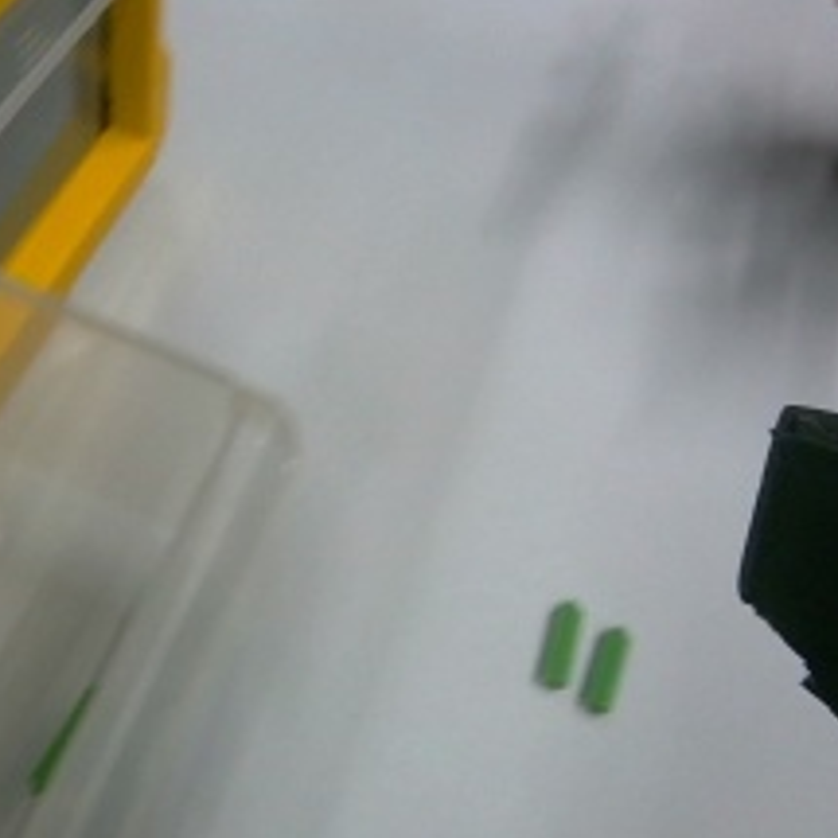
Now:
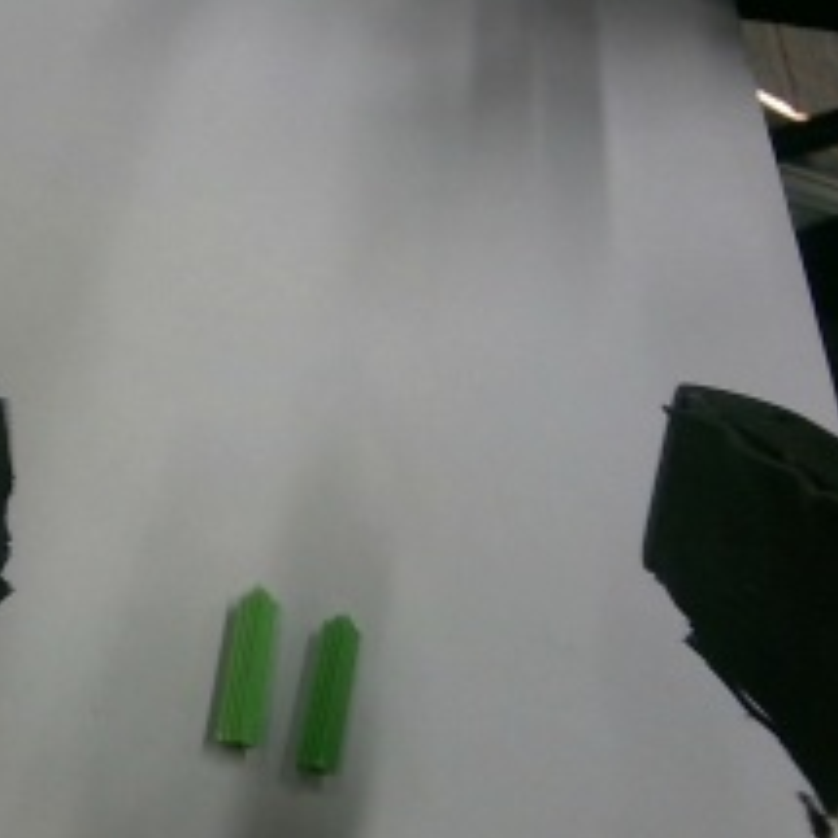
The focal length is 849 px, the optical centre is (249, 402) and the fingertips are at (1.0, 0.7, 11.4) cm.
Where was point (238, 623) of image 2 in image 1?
[556, 617]
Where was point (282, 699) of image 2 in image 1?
[580, 667]
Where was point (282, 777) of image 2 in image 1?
[577, 711]
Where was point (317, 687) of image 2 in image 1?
[603, 664]
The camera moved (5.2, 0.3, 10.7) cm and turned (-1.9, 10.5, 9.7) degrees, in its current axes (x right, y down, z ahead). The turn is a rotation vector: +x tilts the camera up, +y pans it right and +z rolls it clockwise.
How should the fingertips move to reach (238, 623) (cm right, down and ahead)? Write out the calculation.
Match in image 1: (556, 617)
Lens distortion: small
Corrected for the turn = (556, 617) rotated by (1.9, -10.5, -9.7) degrees = (416, 539)
Shift in x = 416 - 238 = 178 px
Pixels from centre = 416 - 249 = 167 px
Depth = (focal length × move right - pixels from centre × move ahead) / shift = (849 × 5.2 - 167 × 10.7) / 178 = (4414.8 - 1786.9) / 178 = 2627.9 / 178 = 14.8 cm
Right of the camera = (x - centre x) × depth / focal length = (238 - 249) × 14.8 / 849 = -0.2 cm
Down from the camera = (y - centre y) × depth / focal length = (623 - 402) × 14.8 / 849 = 3.9 cm
From the fingertips = (right, down, depth) - fingertips = (-0.2, 3.9, 14.8) - (1.0, 0.7, 11.4) = (-1.2, 3.2, 3.4) cm
Would the fingertips close on that exact spot? no
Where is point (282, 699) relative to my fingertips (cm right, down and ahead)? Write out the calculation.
Match in image 1: (580, 667)
Lens distortion: small
Corrected for the turn = (580, 667) rotated by (1.9, -10.5, -9.7) degrees = (444, 580)
Shift in x = 444 - 282 = 162 px
Pixels from centre = 444 - 249 = 195 px
Depth = (focal length × move right - pixels from centre × move ahead) / shift = (849 × 5.2 - 195 × 10.7) / 162 = (4414.8 - 2086.5) / 162 = 2328.3 / 162 = 14.4 cm
Right of the camera = (x - centre x) × depth / focal length = (282 - 249) × 14.4 / 849 = 0.6 cm
Down from the camera = (y - centre y) × depth / focal length = (699 - 402) × 14.4 / 849 = 5.0 cm
From the fingertips = (right, down, depth) - fingertips = (0.6, 5.0, 14.4) - (1.0, 0.7, 11.4) = (-0.4, 4.3, 3.0) cm
Would the fingertips close on that exact spot? no
